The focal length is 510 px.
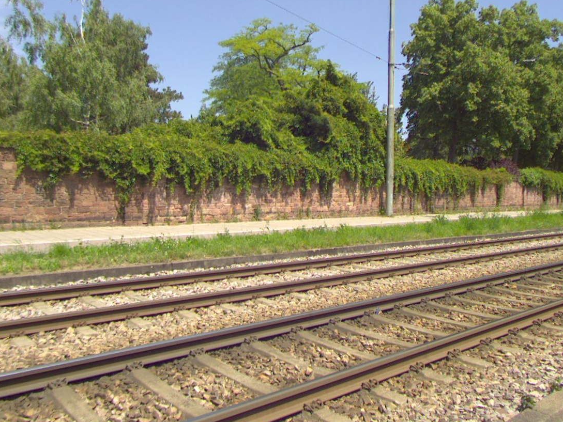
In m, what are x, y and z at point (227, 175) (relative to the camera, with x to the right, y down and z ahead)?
(-1.83, -1.15, 17.12)

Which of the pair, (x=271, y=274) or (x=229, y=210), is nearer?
(x=271, y=274)

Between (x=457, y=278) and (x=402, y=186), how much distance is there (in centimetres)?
1603

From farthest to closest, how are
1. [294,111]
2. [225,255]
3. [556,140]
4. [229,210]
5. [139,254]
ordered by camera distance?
1. [556,140]
2. [294,111]
3. [229,210]
4. [225,255]
5. [139,254]

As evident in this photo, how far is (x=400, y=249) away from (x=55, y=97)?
22.2m

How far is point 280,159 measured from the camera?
738 inches

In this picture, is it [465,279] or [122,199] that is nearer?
[465,279]

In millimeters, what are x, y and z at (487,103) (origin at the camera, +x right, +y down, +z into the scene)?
(15385, -7772, 39062)

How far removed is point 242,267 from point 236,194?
8745 mm

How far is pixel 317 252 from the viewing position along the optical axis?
1153 centimetres

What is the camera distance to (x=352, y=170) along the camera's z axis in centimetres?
2184

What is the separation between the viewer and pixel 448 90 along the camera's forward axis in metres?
38.4

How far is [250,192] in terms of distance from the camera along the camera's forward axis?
1791 centimetres

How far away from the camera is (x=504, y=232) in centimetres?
1748

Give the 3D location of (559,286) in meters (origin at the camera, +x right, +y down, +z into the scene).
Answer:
(4.64, 1.21, 8.92)

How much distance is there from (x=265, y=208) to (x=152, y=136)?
15.9 feet

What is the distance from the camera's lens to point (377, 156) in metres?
23.7

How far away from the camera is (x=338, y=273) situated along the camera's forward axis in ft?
28.1

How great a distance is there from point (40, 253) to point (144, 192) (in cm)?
656

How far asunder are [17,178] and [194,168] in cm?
518

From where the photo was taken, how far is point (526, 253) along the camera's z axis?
43.4 feet

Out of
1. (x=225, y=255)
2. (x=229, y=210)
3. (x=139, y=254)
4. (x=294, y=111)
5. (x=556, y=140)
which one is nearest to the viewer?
(x=139, y=254)

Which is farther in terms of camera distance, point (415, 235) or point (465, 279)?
point (415, 235)
